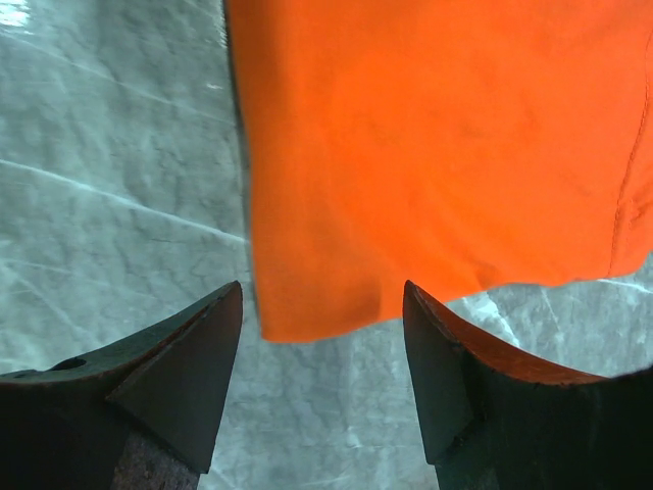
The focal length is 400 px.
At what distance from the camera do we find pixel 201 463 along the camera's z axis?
0.105m

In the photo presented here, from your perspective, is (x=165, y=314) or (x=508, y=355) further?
(x=165, y=314)

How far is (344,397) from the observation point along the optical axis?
0.210m

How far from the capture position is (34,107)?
0.133 meters

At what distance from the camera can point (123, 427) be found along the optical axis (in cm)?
6.8

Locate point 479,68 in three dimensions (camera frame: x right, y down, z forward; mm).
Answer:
(60, -73, 167)

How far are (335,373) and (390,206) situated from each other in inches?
3.51

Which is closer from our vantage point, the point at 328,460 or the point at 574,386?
the point at 574,386

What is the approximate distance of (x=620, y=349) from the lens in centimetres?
27.5

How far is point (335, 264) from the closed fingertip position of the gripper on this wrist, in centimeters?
3.4

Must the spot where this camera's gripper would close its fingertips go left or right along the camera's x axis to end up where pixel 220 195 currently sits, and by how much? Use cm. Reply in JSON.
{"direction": "left", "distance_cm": 4.0}

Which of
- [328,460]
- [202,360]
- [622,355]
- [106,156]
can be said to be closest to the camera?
[202,360]

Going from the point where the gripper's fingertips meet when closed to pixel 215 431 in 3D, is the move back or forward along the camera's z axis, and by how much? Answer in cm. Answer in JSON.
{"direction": "back", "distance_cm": 3.2}

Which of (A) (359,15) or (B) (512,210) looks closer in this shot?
(A) (359,15)

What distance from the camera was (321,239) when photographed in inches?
6.91

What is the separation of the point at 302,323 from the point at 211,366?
0.077 metres

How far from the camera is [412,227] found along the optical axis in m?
0.187

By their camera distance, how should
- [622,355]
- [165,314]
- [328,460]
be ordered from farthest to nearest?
[622,355]
[328,460]
[165,314]

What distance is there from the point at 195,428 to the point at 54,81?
0.397ft

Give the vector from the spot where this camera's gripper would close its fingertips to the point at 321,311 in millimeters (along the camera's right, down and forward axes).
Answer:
(-1, 14, 39)

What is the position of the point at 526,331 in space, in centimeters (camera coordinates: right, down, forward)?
(11.6, 5.3, 24.0)

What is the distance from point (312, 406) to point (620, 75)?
0.705 feet

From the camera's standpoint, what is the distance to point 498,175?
18.9 centimetres

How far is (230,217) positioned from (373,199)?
0.062m

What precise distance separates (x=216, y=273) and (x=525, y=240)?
0.506ft

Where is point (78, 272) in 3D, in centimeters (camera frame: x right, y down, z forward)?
(-9.8, 1.1, 15.2)

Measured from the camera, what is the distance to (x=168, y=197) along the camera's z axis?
6.10 inches
